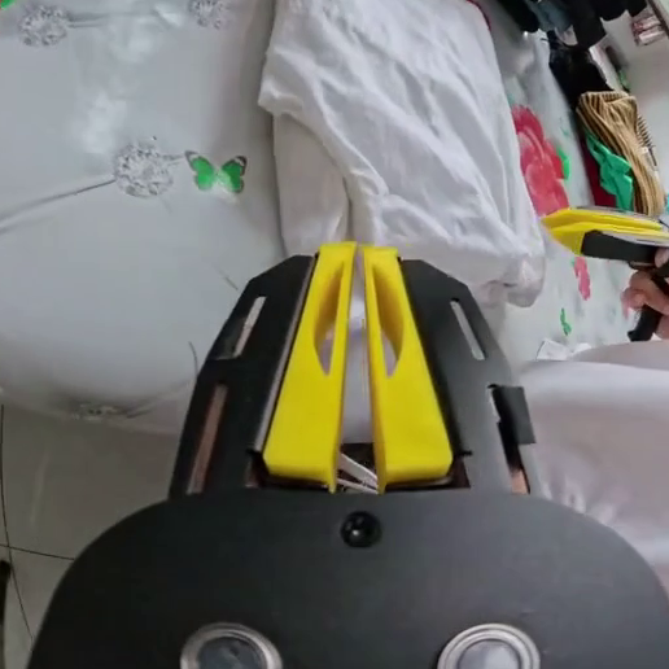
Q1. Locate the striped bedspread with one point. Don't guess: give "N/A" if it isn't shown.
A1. N/A

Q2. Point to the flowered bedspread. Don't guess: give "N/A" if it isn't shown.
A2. (66, 132)

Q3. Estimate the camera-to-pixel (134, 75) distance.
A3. 16.4 centimeters

